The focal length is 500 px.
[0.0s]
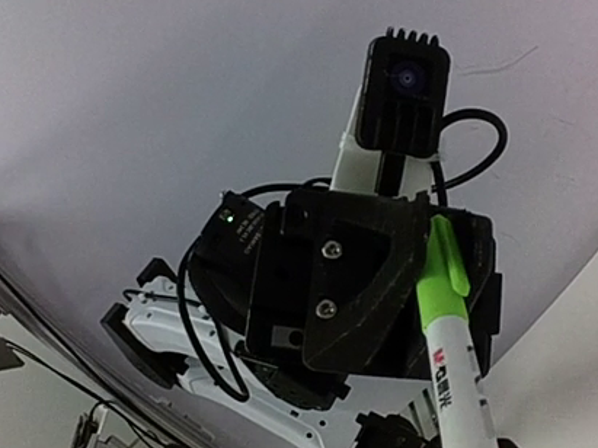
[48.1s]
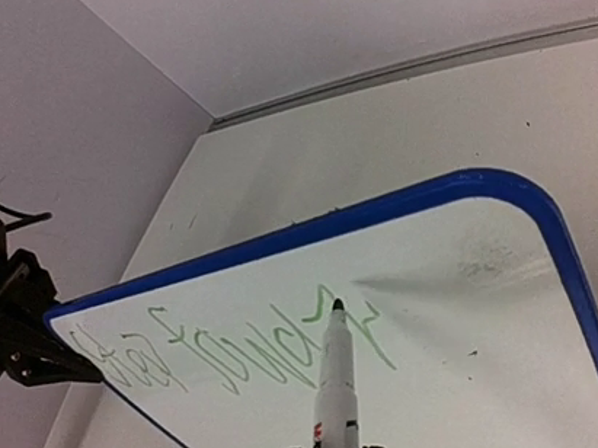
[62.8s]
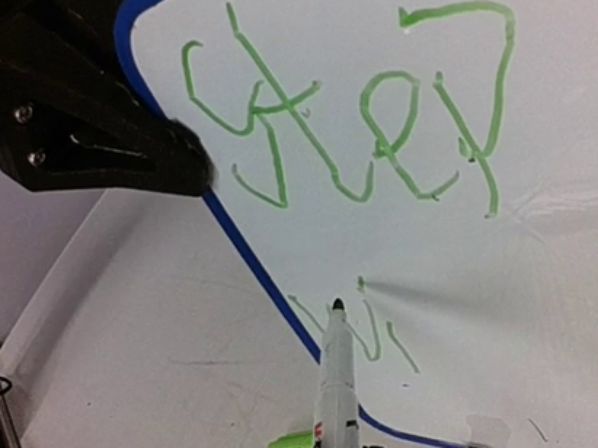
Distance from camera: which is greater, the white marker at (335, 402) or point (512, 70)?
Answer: white marker at (335, 402)
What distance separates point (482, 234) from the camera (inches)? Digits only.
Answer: 4.4
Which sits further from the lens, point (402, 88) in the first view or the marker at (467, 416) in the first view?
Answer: point (402, 88) in the first view
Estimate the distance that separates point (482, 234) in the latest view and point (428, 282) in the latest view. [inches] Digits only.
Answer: 1.1
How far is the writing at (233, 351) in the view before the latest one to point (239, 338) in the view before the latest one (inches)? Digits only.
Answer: 0.5
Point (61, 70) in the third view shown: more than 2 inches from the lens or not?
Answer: Yes.
